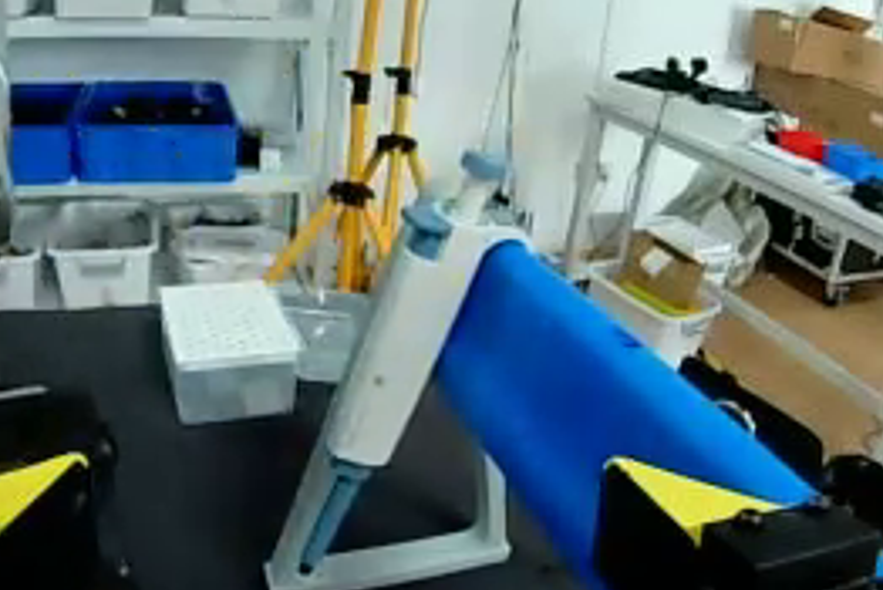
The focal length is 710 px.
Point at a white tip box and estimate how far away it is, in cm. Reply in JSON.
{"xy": [230, 352], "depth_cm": 56.1}
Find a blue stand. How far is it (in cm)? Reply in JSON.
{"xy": [473, 551], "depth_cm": 43.7}
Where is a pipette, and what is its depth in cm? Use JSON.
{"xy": [389, 379], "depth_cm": 29.2}
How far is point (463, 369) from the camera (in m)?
0.28
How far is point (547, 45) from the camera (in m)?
2.63
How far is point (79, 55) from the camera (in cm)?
214.4
